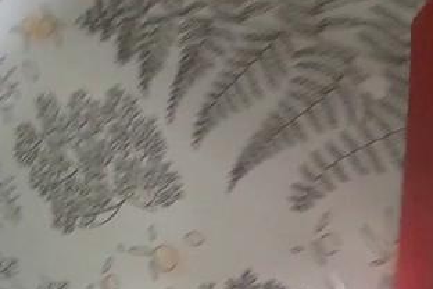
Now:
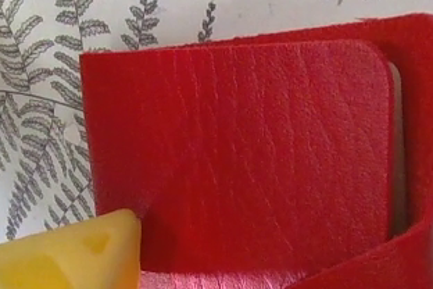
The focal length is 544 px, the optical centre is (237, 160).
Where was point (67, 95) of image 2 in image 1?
[379, 47]
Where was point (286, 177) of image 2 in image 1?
out of view
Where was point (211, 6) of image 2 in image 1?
out of view
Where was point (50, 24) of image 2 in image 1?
out of view
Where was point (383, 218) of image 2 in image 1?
out of view
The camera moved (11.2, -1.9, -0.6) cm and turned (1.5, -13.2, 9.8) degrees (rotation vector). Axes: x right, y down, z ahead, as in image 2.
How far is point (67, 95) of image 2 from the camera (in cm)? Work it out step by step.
Same point in image 1: (379, 47)
Lens distortion: small
Corrected for the turn = (379, 47) rotated by (-1.5, 13.2, -9.8) degrees = (499, 17)
Disparity in x = 499 - 67 = 432 px
Pixels from centre = 499 - 237 = 262 px
Depth = (focal length * move right - pixels from centre * move ahead) / disparity = (544 * 11.2 - 262 * (-0.6)) / 432 = (6092.8 - (-157.2)) / 432 = 6250 / 432 = 14.5 cm
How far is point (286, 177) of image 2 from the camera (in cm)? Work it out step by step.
Same point in image 1: out of view, so can't triangulate
Depth by eye ~ 9.0 cm
